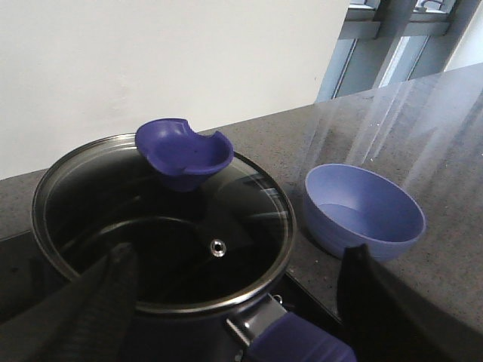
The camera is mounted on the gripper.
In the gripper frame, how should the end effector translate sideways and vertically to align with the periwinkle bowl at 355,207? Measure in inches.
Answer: Right: 6.3 in / down: 6.3 in
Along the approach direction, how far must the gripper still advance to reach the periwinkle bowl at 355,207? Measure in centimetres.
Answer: 35.8 cm
